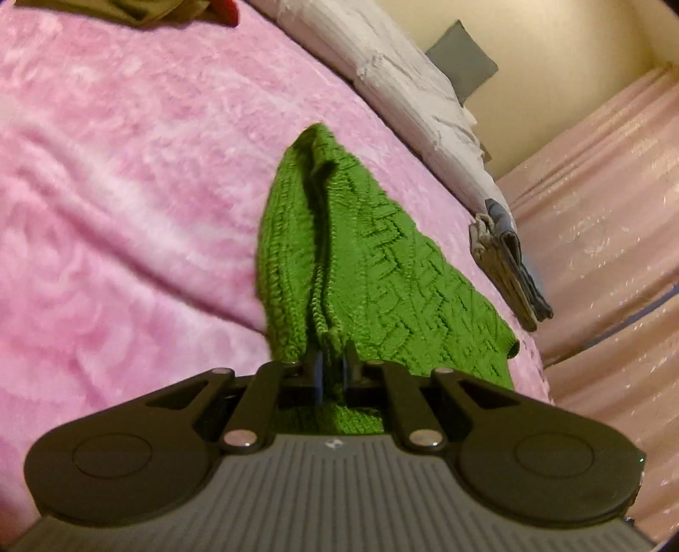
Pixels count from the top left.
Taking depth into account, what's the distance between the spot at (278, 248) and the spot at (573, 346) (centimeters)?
142.8 centimeters.
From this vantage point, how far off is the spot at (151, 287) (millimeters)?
122 millimeters.
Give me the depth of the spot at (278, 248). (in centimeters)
19.0 centimeters.
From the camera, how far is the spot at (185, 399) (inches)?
3.1 inches.
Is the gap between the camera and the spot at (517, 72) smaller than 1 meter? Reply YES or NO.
NO.
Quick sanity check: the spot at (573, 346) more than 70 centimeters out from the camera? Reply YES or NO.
YES.
